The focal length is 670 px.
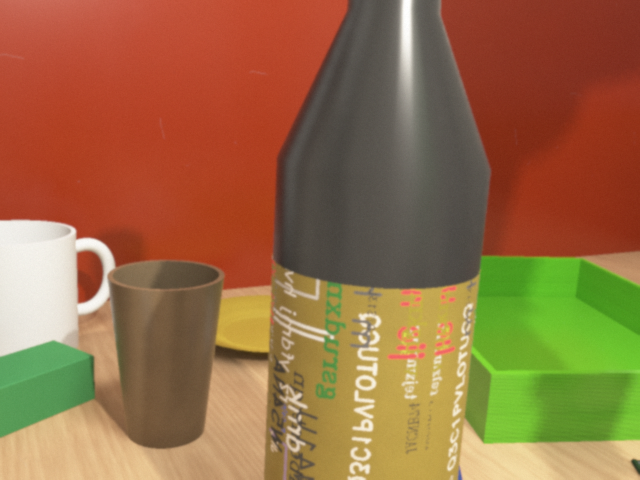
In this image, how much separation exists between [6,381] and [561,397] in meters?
0.339

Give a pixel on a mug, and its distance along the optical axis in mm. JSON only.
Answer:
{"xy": [43, 284], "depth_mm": 488}

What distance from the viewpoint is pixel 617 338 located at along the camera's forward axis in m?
0.617

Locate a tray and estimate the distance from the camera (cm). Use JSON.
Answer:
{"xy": [554, 335], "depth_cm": 61.6}

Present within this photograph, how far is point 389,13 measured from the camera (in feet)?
0.700

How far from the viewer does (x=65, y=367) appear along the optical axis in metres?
0.426

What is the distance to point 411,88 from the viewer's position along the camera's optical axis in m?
0.209

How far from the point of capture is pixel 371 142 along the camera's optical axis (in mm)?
206

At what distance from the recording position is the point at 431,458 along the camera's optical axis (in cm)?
23.0

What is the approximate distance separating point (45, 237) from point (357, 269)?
418 millimetres

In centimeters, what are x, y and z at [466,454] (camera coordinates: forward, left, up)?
(40.6, -8.9, -13.0)

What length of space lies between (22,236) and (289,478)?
1.319 feet

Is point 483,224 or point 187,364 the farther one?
point 187,364

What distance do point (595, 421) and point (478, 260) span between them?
10.05 inches

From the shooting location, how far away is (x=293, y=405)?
0.232 m

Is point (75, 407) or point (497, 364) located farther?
point (497, 364)

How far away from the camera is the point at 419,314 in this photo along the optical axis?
214 millimetres

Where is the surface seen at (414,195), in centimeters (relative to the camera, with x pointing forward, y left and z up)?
(20.5, -2.9, 1.4)

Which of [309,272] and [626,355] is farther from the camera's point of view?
[626,355]
